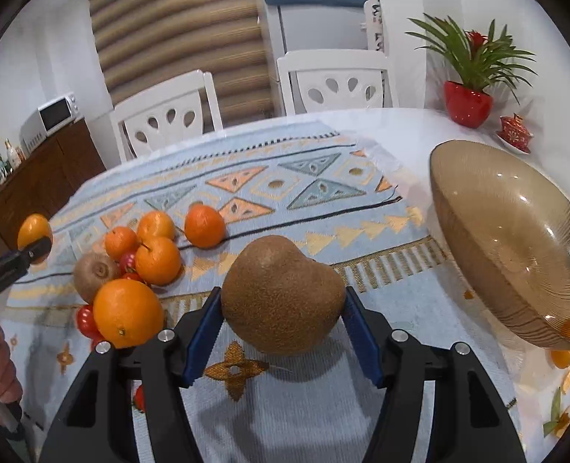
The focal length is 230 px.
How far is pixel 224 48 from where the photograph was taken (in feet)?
3.910

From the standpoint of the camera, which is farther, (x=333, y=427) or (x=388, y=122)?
(x=388, y=122)

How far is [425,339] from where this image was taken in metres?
0.121

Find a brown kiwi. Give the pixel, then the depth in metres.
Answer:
(282,295), 0.095 metres

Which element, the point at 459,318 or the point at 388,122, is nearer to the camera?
the point at 459,318

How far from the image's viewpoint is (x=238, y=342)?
0.469 feet

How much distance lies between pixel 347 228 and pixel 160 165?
0.374 m

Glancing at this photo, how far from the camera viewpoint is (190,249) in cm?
21.3

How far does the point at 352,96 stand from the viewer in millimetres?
572

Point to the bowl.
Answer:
(504, 226)

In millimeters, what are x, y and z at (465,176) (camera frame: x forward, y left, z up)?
(205, -215, 67)

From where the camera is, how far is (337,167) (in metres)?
0.275

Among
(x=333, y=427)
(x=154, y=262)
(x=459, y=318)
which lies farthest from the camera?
(x=154, y=262)

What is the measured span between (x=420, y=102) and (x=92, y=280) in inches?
32.83

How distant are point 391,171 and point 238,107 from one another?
1598 millimetres

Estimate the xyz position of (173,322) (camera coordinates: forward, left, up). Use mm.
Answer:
(157, 88, -73)

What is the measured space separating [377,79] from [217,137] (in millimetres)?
513

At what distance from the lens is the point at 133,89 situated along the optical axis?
3.970ft

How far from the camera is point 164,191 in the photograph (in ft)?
0.963
